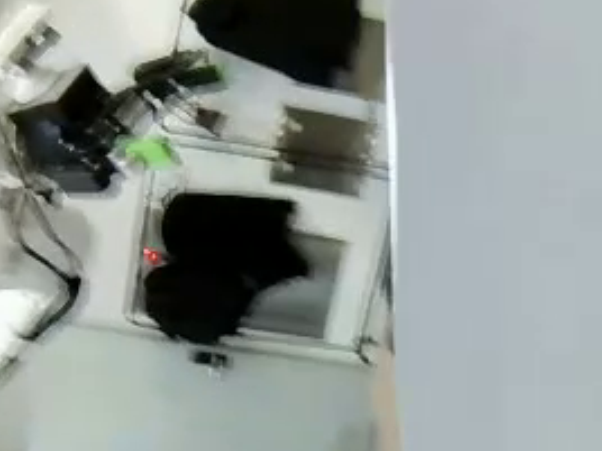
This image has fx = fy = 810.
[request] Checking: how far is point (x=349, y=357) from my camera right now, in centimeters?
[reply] It's roughly 511.6cm from the lens.
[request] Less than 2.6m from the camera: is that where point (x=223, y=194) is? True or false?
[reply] false
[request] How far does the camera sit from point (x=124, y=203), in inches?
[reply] Approximately 189.8in.
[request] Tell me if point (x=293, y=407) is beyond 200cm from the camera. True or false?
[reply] true
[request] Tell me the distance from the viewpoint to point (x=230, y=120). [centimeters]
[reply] Roughly 456.8cm from the viewpoint.
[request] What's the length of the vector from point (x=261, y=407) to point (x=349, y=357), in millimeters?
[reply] The distance is about 646mm.
